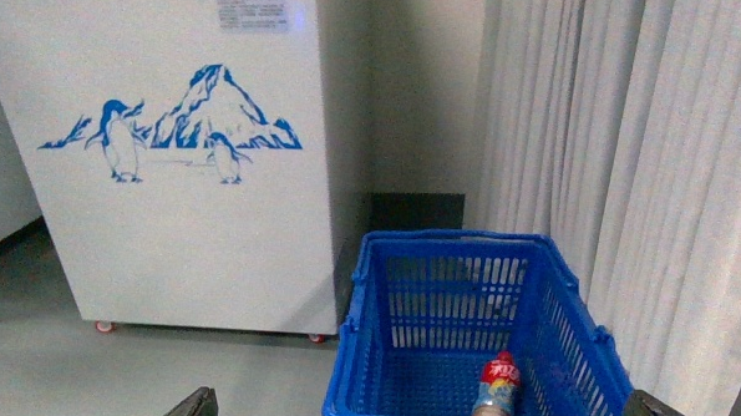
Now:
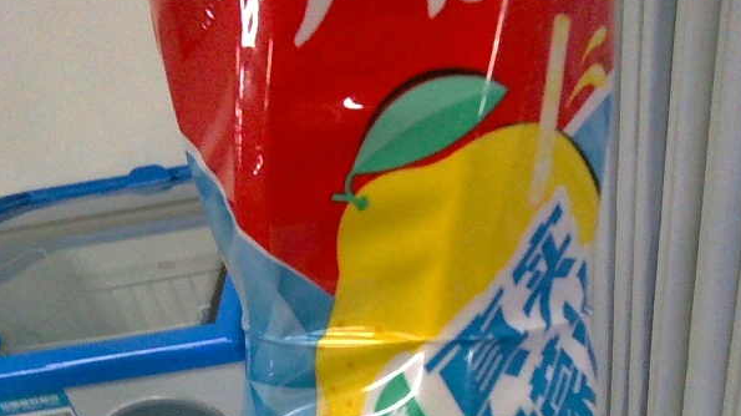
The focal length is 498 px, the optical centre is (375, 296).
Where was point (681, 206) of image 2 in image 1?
out of view
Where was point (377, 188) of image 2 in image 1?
out of view
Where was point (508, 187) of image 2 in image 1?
out of view
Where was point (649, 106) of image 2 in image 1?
out of view
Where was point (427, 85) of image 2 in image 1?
out of view
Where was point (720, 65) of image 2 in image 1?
out of view
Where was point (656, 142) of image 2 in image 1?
out of view
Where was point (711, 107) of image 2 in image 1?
out of view
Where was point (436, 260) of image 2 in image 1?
out of view
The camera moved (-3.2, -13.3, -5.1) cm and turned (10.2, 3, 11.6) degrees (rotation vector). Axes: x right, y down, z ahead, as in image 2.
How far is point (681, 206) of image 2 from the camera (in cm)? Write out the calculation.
Match in image 1: out of view, so can't triangulate
Depth ≈ 42.6 cm
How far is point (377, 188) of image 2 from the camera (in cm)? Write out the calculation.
Match in image 1: out of view, so can't triangulate
Depth ≈ 6.1 cm
